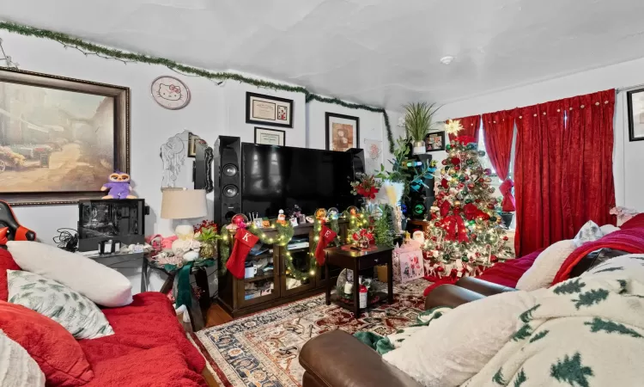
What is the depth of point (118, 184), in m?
2.566
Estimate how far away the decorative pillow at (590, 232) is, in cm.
245.7
